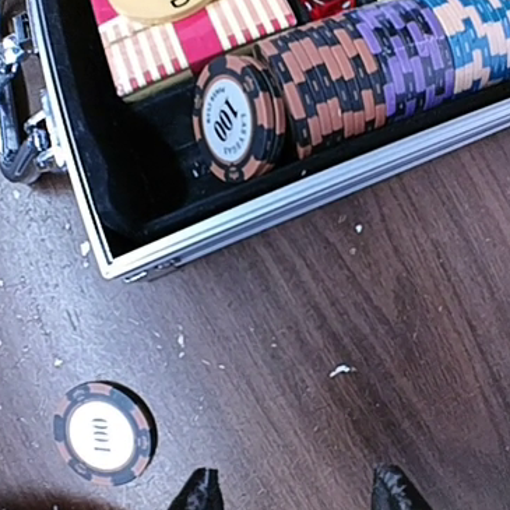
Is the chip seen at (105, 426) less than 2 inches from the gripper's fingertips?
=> nope
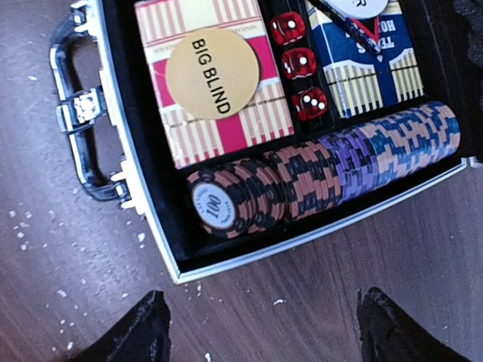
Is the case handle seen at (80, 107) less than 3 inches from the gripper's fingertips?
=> nope
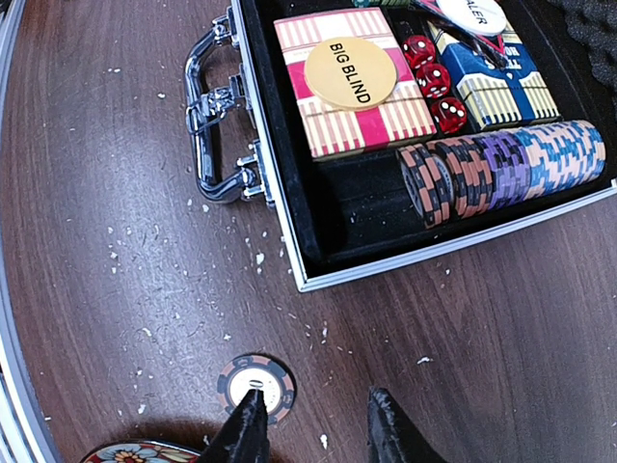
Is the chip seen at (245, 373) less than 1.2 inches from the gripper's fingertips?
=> nope
